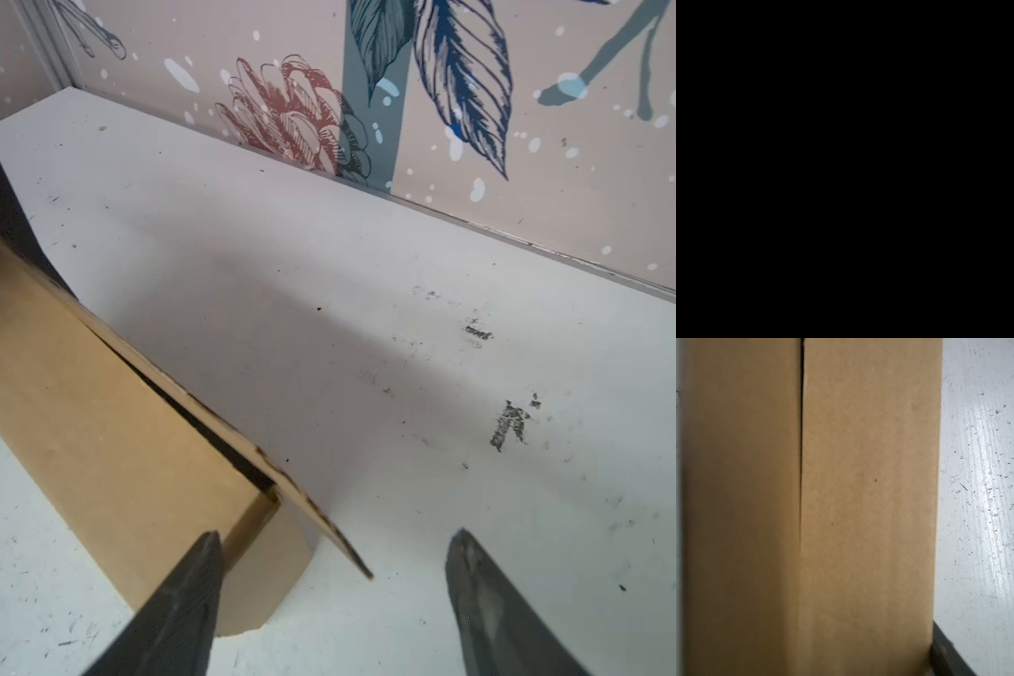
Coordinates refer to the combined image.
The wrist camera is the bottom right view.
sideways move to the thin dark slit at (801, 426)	left by 1.9 cm
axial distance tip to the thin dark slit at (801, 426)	0.9 cm
